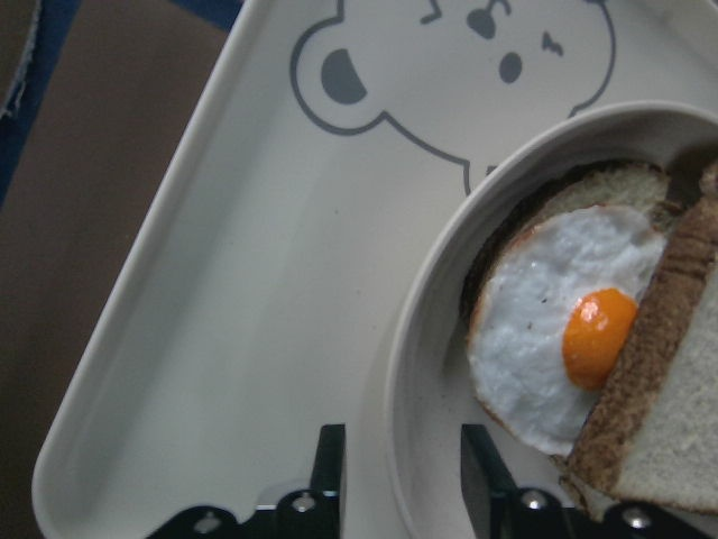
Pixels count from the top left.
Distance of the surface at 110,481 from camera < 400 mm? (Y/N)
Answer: Y.
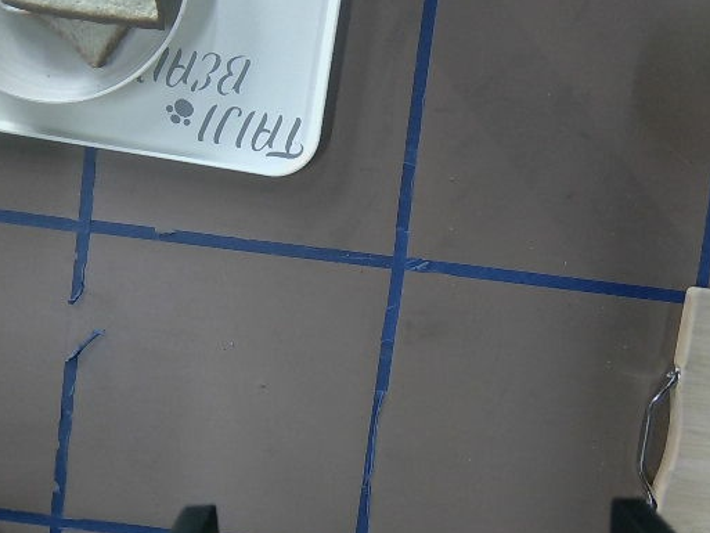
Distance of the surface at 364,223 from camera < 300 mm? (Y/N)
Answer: N.
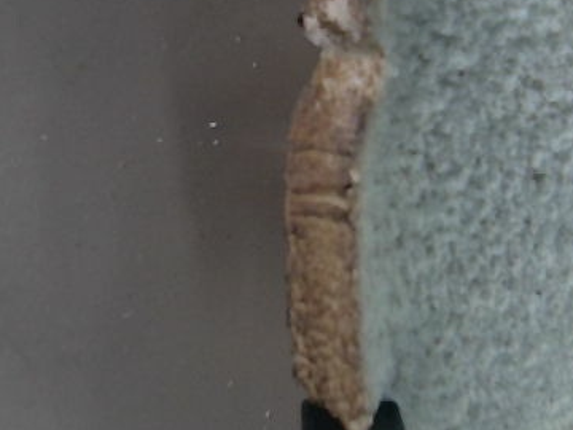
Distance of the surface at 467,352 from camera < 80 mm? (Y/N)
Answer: N.
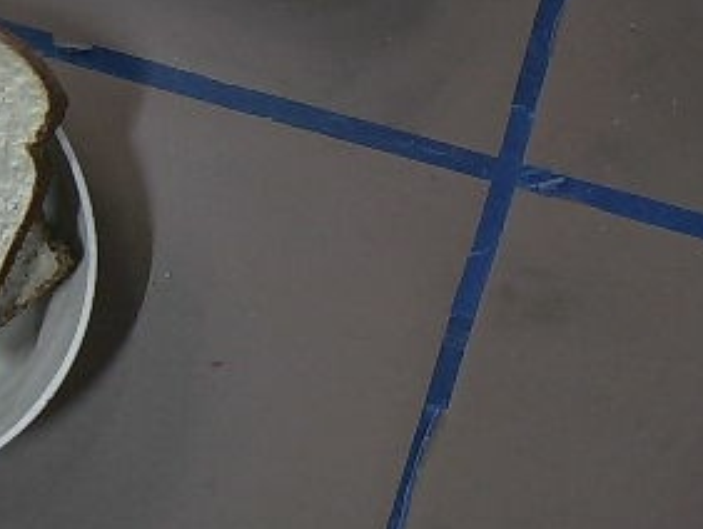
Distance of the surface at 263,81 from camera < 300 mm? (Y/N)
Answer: N.
